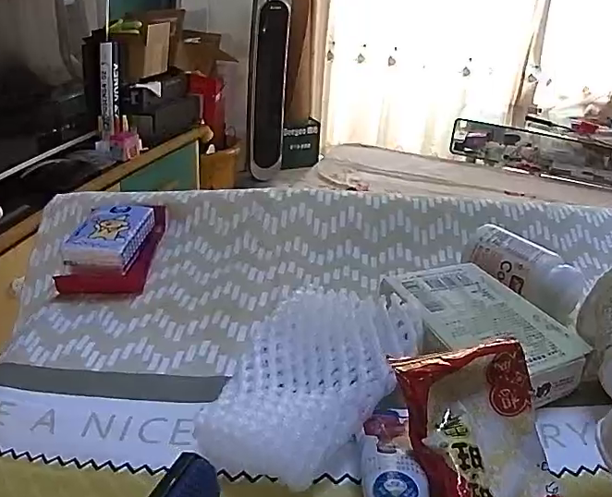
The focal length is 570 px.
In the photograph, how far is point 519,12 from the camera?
2.466 metres

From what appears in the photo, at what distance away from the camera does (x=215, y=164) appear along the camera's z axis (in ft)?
7.646

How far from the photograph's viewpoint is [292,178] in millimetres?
2565

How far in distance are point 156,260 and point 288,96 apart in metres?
2.394

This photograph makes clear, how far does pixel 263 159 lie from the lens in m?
2.543

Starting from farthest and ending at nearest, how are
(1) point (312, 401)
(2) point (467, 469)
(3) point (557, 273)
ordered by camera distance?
1. (3) point (557, 273)
2. (1) point (312, 401)
3. (2) point (467, 469)

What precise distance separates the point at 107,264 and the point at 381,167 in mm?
2022

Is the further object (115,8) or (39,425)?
(115,8)

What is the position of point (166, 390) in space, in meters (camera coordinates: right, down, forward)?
(-0.080, 0.076, 0.304)

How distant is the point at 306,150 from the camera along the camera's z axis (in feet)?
8.951

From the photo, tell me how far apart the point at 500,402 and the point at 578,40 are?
2.711 m

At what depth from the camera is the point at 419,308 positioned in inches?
12.76

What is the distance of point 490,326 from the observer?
306 millimetres

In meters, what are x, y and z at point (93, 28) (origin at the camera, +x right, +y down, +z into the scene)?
(-0.792, -0.784, 1.842)

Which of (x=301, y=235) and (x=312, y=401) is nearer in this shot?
(x=312, y=401)

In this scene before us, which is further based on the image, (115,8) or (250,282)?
(115,8)

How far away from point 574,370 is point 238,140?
2326mm

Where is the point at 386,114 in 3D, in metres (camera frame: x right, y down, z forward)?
(0.396, -0.695, 2.865)

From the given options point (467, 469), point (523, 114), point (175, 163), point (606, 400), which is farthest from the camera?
point (523, 114)

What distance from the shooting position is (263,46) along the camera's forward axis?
233.1 centimetres

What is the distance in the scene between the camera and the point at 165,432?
0.276 meters

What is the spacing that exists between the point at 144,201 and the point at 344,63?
2.537 meters

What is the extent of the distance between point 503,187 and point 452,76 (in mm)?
800
